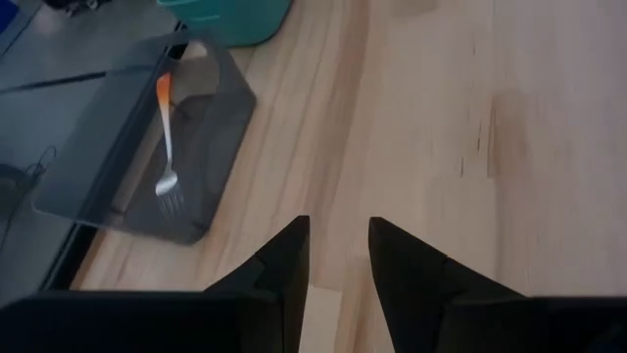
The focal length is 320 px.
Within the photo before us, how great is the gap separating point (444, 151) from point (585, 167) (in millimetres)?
84

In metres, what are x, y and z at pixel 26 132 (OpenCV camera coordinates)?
(-2.317, -0.374, 2.519)

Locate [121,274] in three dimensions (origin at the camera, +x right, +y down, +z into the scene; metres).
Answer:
(-0.189, 0.092, 0.306)

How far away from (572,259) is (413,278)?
167 mm

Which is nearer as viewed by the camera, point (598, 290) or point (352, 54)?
point (598, 290)

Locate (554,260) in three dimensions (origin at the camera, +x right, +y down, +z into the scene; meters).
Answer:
(0.139, 0.047, 0.182)

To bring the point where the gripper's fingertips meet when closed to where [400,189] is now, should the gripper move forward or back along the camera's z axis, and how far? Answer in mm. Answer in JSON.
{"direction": "forward", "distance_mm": 128}

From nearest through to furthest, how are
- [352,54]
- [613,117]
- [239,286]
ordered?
[239,286], [613,117], [352,54]

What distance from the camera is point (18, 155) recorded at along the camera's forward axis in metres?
2.401

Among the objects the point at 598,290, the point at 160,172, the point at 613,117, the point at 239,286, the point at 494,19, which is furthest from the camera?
the point at 160,172

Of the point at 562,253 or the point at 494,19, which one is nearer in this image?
the point at 562,253

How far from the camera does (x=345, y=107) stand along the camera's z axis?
29.3 cm

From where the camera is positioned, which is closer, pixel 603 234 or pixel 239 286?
pixel 239 286

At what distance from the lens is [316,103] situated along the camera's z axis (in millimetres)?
308

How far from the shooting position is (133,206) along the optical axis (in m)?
0.339

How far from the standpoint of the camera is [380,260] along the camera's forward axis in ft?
0.302

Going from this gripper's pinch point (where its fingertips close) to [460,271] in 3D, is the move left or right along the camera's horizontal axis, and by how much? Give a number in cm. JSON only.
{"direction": "right", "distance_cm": 2.1}

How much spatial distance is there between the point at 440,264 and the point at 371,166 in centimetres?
18.8

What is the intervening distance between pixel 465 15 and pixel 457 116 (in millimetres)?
112

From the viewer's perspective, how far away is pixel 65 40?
3114 mm

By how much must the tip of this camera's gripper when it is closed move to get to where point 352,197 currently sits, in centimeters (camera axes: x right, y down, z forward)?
(1.9, -0.5, 14.0)

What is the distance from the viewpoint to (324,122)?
29.4 cm

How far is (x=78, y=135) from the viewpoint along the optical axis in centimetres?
31.6

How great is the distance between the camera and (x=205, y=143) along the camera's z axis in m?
0.278

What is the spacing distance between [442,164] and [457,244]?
0.199ft

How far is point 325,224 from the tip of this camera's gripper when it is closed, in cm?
14.0

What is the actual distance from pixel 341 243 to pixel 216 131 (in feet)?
0.502
